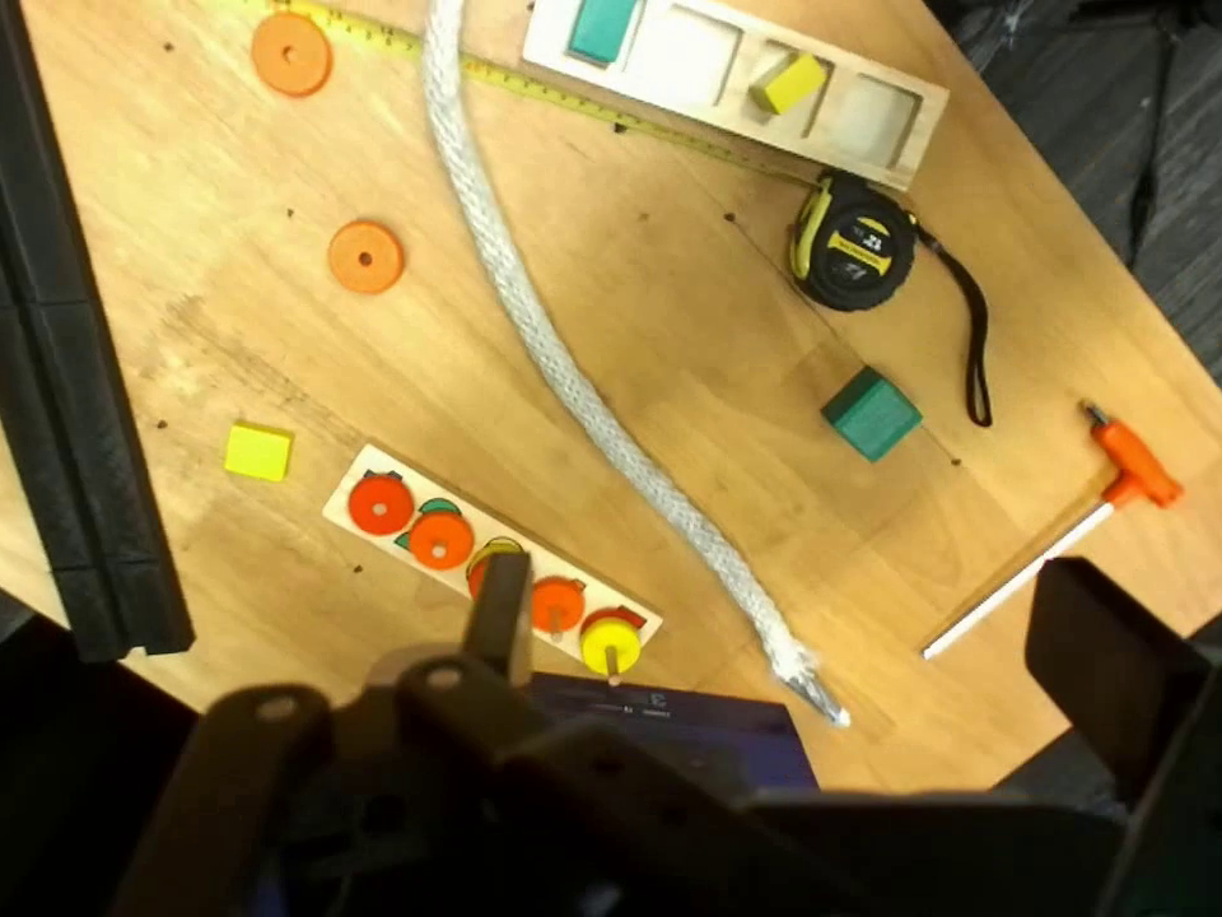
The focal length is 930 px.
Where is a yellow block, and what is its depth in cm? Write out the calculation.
Position in the image: (778, 93)
Endpoints: (761, 105), (819, 63)
Size in the image = sqrt((819 - 761)^2 + (105 - 63)^2) = 72 px
Physical size ≈ 3.5 cm
Depth = focal length * physical size / size in the image = 930 * 3.5 / 72 = 45.2 cm
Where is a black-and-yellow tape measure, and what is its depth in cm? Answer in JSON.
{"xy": [857, 233], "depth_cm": 47.7}
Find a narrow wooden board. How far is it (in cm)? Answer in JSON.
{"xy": [704, 49], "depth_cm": 46.7}
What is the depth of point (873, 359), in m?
0.540
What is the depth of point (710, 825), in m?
0.083
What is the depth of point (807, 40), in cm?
46.5
